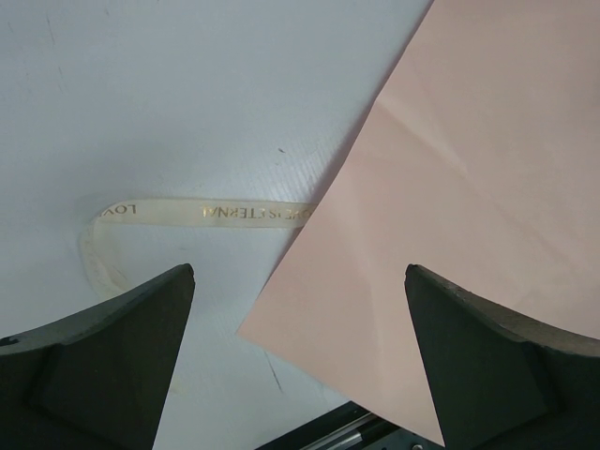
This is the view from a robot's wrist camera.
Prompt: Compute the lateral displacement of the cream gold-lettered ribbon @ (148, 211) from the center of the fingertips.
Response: 13.1 centimeters left

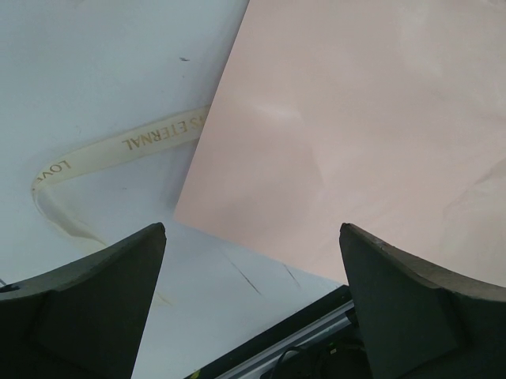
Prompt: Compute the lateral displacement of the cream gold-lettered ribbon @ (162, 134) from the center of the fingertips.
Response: 7.7 centimeters left

